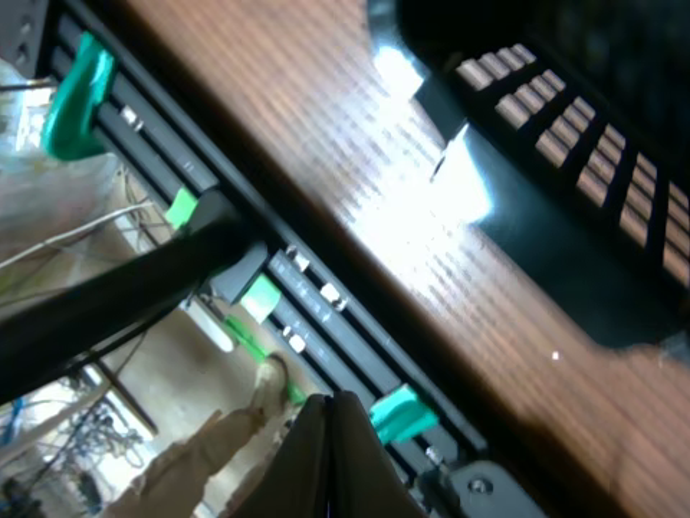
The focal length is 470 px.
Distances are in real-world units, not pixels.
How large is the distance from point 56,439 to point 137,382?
106.5cm

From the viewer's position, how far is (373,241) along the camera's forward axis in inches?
8.61

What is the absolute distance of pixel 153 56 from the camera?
23.3 centimetres

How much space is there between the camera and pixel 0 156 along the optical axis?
118.3cm

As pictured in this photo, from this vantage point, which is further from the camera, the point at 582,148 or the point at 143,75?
the point at 143,75

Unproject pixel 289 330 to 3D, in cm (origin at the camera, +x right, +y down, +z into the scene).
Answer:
(-2.9, 3.7, 24.3)

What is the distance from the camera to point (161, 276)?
0.194m

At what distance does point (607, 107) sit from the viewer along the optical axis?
0.153 meters

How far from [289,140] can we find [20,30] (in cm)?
16.1

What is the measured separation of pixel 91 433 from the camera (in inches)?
101.41

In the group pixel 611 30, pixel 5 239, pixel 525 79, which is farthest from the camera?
pixel 5 239

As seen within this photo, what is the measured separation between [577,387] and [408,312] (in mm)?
77

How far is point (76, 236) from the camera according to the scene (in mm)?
1697

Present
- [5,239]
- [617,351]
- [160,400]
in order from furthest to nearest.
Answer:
[160,400] > [5,239] > [617,351]

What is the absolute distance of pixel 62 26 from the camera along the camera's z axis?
0.239m

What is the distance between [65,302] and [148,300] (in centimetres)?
3.1

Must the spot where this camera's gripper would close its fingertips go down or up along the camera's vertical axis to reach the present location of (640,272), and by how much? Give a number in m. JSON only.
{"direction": "up", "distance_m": 0.032}

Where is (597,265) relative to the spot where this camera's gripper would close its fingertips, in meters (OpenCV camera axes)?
(0.054, -0.033, 0.000)

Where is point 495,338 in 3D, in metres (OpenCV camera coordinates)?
(0.066, 0.035, 0.207)

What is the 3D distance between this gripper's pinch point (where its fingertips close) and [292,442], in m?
0.027

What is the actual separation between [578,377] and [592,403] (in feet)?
0.042

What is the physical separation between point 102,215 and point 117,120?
168.4 centimetres

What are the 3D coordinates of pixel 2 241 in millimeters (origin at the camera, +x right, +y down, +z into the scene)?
(-1077, -57, 1417)

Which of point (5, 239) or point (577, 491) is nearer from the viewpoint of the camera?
point (577, 491)

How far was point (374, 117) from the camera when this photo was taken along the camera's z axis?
0.196 meters

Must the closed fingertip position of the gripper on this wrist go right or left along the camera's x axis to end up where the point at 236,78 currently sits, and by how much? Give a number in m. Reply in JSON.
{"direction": "left", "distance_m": 0.049}

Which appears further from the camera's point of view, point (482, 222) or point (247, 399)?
point (247, 399)
